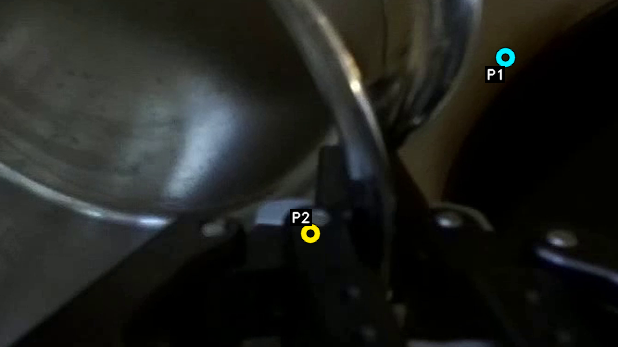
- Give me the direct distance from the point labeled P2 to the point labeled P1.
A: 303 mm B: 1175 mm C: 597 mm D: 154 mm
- D
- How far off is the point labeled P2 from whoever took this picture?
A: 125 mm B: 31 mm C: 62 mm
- A
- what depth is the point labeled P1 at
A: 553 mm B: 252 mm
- B
